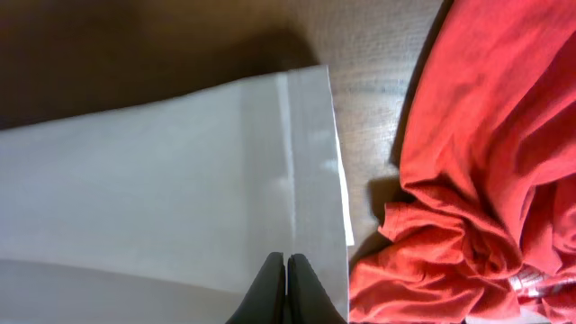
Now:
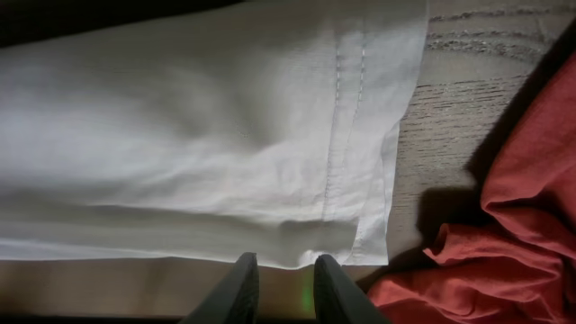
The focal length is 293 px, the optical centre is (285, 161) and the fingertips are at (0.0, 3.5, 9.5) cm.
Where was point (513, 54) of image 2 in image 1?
[390, 90]
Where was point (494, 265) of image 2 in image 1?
[424, 232]
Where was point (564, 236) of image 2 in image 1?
[457, 200]
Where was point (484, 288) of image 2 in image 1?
[424, 253]
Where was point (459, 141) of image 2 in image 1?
[379, 144]
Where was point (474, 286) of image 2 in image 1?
[418, 253]
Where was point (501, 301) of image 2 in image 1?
[443, 267]
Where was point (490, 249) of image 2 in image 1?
[415, 217]
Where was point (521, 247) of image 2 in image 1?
[433, 213]
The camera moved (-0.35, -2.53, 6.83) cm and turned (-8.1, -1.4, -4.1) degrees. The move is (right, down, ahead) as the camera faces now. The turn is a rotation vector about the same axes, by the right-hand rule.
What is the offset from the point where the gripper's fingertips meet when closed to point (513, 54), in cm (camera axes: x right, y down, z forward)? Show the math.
In image 1: (390, 90)
Lens distortion: small
Without the rotation = (390, 90) rotated by (8.1, 1.4, 4.1) degrees = (410, 52)
Parallax in x = 410 - 513 = -103 px
Pixels from centre = 410 - 285 = 125 px
Depth = (focal length * move right - pixels from centre * move ahead) / parallax = (293 * (-0.35) - 125 * 6.83) / (-103) = (-102.55 - 853.75) / (-103) = -956.3 / (-103) = 9.3 cm
Right of the camera = (x - centre x) * depth / focal length = (513 - 285) * 9.3 / 293 = 7.2 cm
Down from the camera = (y - centre y) * depth / focal length = (54 - 161) * 9.3 / 293 = -3.4 cm
From the fingertips = (right, down, depth) - fingertips = (7.2, -3.4, 9.3) - (0.0, 3.5, 9.5) = (7.2, -6.9, -0.2) cm
Between the fingers? no
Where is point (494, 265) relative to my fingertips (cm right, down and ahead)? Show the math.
In image 1: (424, 232)
Lens distortion: small
Without the rotation = (424, 232) rotated by (8.1, 1.4, 4.1) degrees = (425, 200)
Parallax in x = 425 - 494 = -69 px
Pixels from centre = 425 - 285 = 140 px
Depth = (focal length * move right - pixels from centre * move ahead) / parallax = (293 * (-0.35) - 140 * 6.83) / (-69) = (-102.55 - 956.2) / (-69) = -1058.75 / (-69) = 15.3 cm
Right of the camera ~ 11.0 cm
Down from the camera ~ 5.6 cm
From the fingertips = (right, down, depth) - fingertips = (11.0, 5.6, 15.3) - (0.0, 3.5, 9.5) = (11.0, 2.1, 5.8) cm
Between the fingers? no
